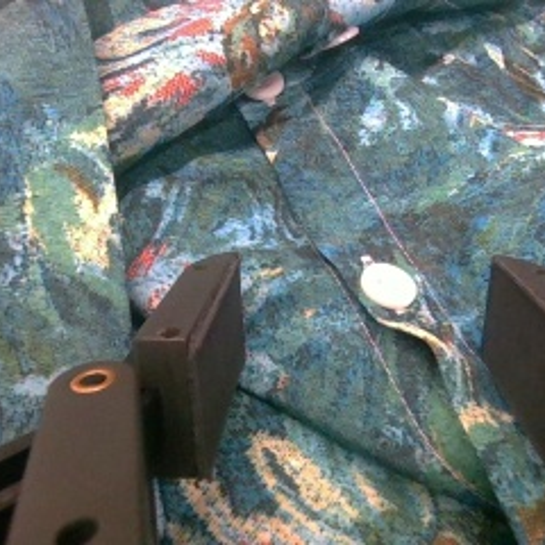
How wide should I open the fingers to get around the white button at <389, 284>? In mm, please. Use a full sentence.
The real-world width of the white button at <389, 284> is close to 12 mm.

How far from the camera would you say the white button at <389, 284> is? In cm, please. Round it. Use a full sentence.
The distance from the camera to the white button at <389, 284> is 10 cm.

